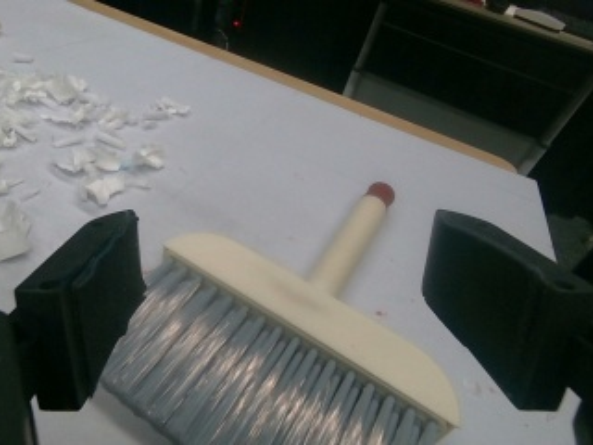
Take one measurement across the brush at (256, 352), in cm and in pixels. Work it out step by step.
Real span ≈ 12.4 cm
Edge pixels: (111, 392), (374, 321)
Apparent span = √((374 − 111)² + (392 − 321)²) = 272 px
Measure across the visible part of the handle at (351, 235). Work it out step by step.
Real span ≈ 2.3 cm
Edge pixels: (339, 228), (368, 245)
Apparent span = √((368 − 339)² + (245 − 228)²) = 34 px
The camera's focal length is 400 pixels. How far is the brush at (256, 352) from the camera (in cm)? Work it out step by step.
Depth = focal length × real span / apparent span = 400 × 12.4 / 272 = 18.2 cm
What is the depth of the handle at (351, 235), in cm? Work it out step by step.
Depth = focal length × real span / apparent span = 400 × 2.3 / 34 = 27.1 cm
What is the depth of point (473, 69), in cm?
146.8
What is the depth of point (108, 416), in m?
0.17
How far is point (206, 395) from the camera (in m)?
0.16
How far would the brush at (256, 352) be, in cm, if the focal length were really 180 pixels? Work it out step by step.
Depth = focal length × real span / apparent span = 180 × 12.4 / 272 = 8.2 cm
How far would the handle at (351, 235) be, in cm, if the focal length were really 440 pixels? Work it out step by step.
Depth = focal length × real span / apparent span = 440 × 2.3 / 34 = 29.8 cm
